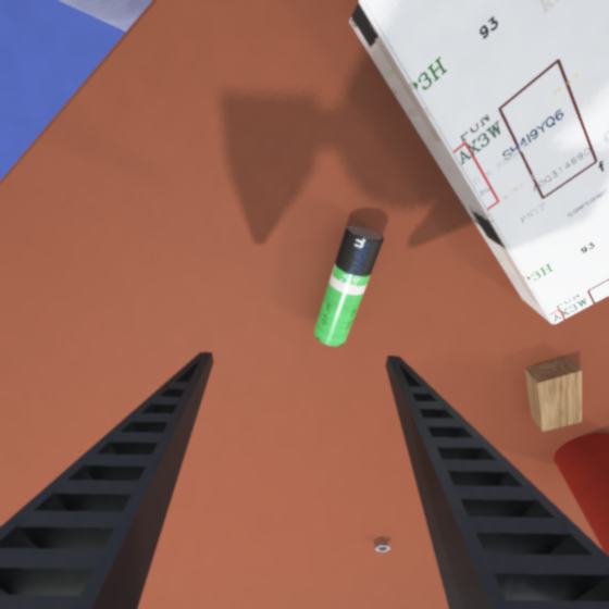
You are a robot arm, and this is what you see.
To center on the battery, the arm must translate right.
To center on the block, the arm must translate right.
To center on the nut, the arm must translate right.
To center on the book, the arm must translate right.
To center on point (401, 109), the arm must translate right.
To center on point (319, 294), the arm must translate right.
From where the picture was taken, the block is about 222 mm away.
